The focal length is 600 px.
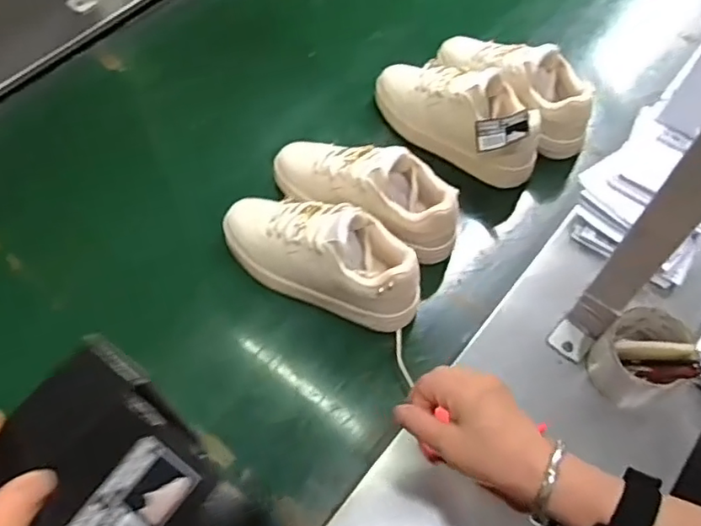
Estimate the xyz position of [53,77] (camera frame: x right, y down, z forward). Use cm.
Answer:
(-44.7, -27.8, 89.4)

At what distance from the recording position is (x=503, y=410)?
41.9 cm

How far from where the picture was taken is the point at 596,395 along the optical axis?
2.091 feet

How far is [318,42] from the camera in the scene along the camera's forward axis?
3.169 feet

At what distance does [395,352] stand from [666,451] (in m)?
0.292

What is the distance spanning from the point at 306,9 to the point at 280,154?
0.376m

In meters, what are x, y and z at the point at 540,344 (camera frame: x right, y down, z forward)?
(0.211, 0.090, 0.667)

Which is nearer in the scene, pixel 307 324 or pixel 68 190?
pixel 307 324

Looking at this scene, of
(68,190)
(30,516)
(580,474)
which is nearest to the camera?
(30,516)

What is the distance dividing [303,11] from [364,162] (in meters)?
0.459

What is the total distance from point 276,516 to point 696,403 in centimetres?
45.0

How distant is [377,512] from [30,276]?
1.626 ft

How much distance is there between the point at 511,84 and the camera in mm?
786

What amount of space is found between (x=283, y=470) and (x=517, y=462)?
28.9cm

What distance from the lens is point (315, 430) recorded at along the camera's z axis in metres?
0.631

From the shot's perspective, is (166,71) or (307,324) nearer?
(307,324)

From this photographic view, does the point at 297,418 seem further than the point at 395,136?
No

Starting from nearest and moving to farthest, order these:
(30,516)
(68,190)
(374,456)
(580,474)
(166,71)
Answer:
1. (30,516)
2. (580,474)
3. (374,456)
4. (68,190)
5. (166,71)

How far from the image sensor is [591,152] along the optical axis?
2.886ft

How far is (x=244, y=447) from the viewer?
2.060 ft

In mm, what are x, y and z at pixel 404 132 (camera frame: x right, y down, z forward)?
(75, -181, 832)

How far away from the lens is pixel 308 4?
1.012 meters

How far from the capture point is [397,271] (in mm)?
620
